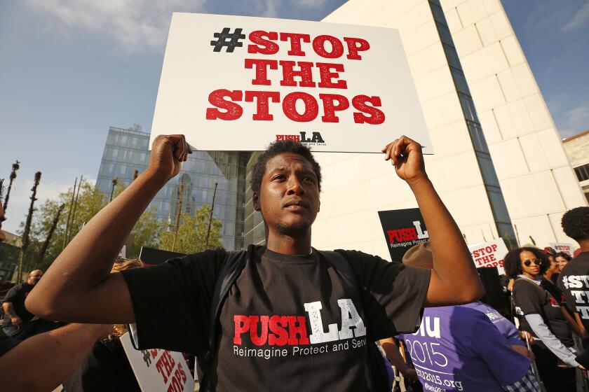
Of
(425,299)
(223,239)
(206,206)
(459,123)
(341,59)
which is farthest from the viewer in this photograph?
(223,239)

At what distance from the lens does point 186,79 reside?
2418 mm

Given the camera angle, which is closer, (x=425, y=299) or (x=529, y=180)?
(x=425, y=299)

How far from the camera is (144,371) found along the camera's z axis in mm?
1836

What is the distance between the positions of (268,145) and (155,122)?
859 mm

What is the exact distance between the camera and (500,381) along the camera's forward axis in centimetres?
212

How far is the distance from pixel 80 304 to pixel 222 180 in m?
57.3

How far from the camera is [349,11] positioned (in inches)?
938

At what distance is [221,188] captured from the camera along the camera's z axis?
55594 mm

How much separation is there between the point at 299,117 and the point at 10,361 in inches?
83.6

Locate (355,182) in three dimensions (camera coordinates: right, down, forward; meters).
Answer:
(4.35, -0.98, 20.92)

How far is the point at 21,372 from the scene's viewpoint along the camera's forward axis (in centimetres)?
103

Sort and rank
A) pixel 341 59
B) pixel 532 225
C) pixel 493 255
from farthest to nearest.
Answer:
pixel 532 225 > pixel 493 255 > pixel 341 59

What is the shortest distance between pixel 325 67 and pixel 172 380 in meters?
2.90

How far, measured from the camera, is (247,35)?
107 inches

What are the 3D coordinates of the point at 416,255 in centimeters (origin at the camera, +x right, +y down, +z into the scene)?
(120, 58, 287)

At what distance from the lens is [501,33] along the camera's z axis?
17.7m

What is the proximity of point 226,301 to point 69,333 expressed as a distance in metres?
0.71

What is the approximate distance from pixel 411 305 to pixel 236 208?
54.5 m

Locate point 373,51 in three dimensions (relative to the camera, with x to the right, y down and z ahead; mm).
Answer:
(769, -1412, 2846)

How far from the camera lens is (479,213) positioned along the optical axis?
15711mm

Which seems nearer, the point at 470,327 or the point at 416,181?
the point at 416,181

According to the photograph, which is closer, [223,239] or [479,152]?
[479,152]
